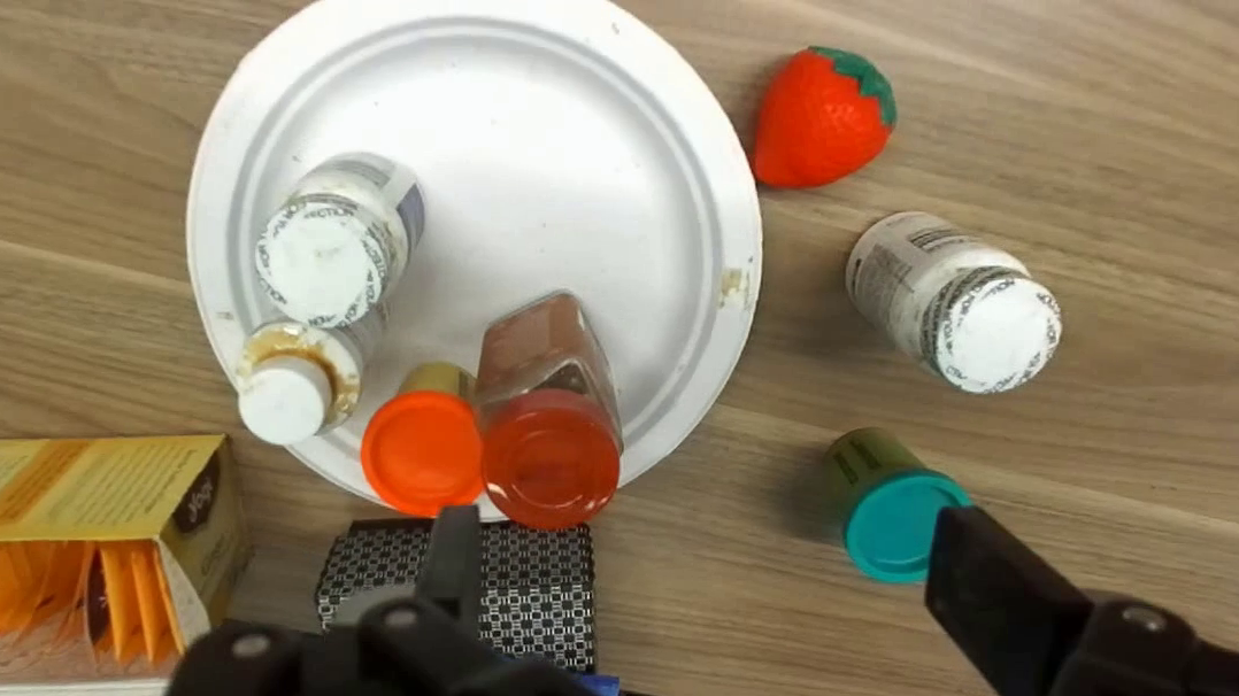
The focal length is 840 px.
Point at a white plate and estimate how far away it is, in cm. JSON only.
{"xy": [522, 139], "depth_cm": 32.0}
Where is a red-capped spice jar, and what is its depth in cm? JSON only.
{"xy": [551, 442], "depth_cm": 25.8}
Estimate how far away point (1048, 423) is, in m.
0.38
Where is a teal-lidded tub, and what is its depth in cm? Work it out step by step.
Position in the image: (897, 522)
Opposite edges: (848, 553), (917, 457)
Apparent size = √((917 − 848)² + (553 − 457)²) = 118 px
Actual size ≈ 4.7 cm
Depth = focal length × actual size ÷ apparent size = 840 × 4.7 ÷ 118 = 33.5 cm
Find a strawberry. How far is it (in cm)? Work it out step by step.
Position in the image: (820, 124)
Opposite edges: (756, 112), (892, 129)
Apparent size = √((892 − 756)² + (129 − 112)²) = 137 px
Actual size ≈ 4.5 cm
Depth = focal length × actual size ÷ apparent size = 840 × 4.5 ÷ 137 = 27.6 cm
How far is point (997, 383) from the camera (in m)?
0.28
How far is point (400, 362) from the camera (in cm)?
36.0
